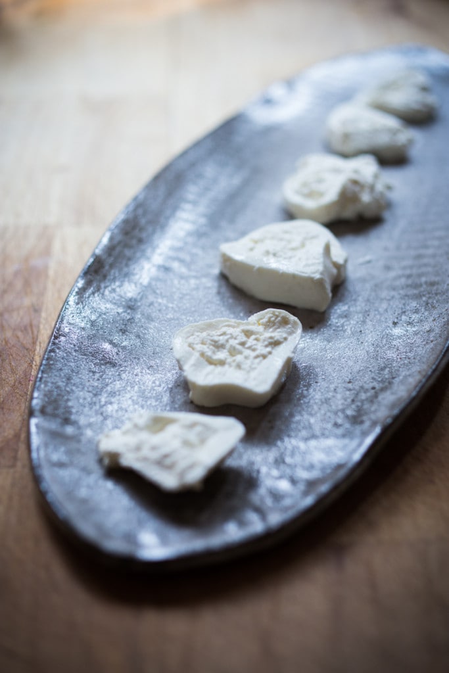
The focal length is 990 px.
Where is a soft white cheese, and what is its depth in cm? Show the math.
Location: (171, 447)
Opposite edges: (100, 452), (242, 436)
Apparent span = √((242 − 100)² + (452 − 436)²) = 143 px
Physical span ≈ 4.8 cm
Depth = focal length × physical span / apparent span = 990 × 4.8 / 143 = 33.2 cm
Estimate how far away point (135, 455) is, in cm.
33.1
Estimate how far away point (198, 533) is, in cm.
31.3
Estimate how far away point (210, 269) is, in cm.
43.2
